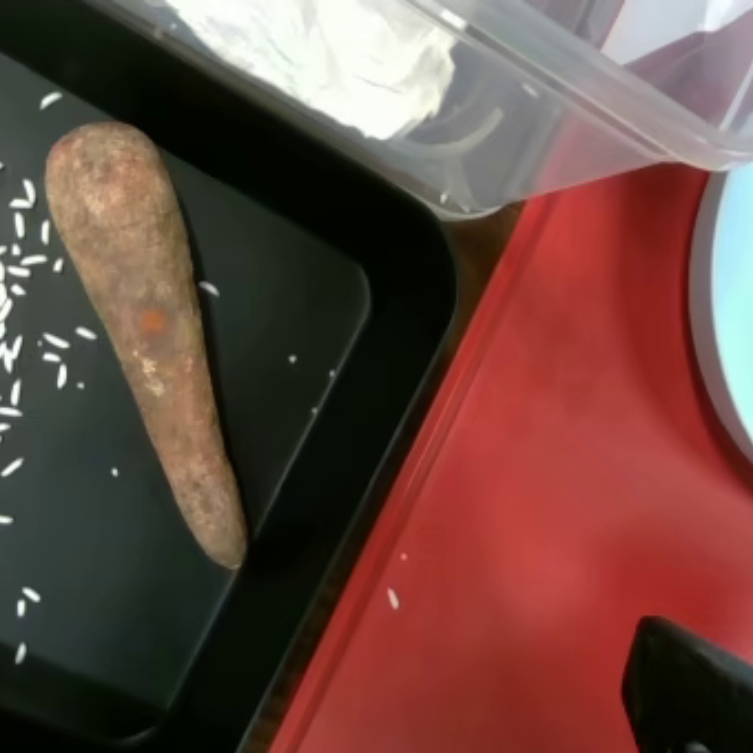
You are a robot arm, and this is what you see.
**How much should the end effector move right or left, up or down, and forward or back to get to the black tub @ 116,718? Reply in plain English.**
Along the gripper's own axes, the black tub @ 116,718 is offset from the fingertips by 1.9 inches to the left, 4.2 inches down and 3.1 inches forward.

**The red tray @ 583,517: how far in front of the fingers, along the direction the hand points? Reply in plain English.**
The remaining forward travel before the fingers are even with the red tray @ 583,517 is 5.2 inches.

**How much lateral travel brings the tool tip in line with the red tray @ 583,517? Reply in plain English.**
For the fingers to line up with the red tray @ 583,517, the hand should shift 4.1 inches to the right.

